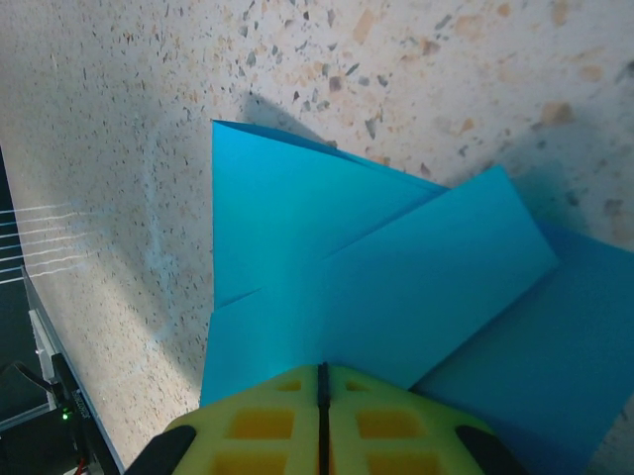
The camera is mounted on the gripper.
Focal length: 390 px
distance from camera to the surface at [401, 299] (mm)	72
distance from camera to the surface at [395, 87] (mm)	67
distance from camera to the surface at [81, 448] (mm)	371
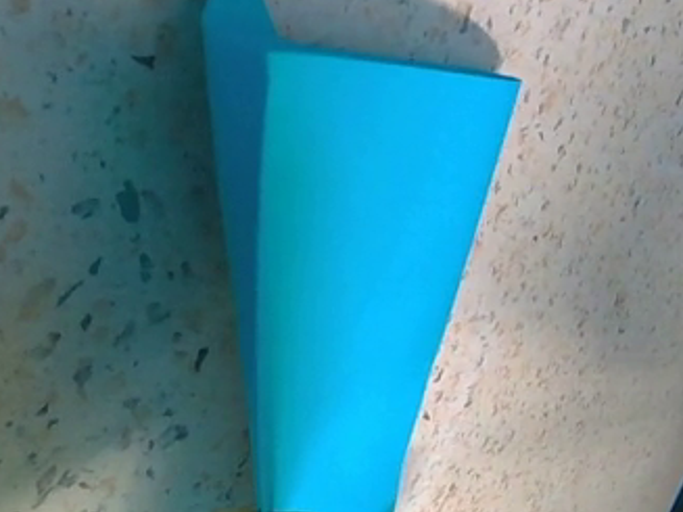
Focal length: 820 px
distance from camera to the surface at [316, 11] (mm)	104
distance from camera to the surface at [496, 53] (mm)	145
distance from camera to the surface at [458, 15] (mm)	131
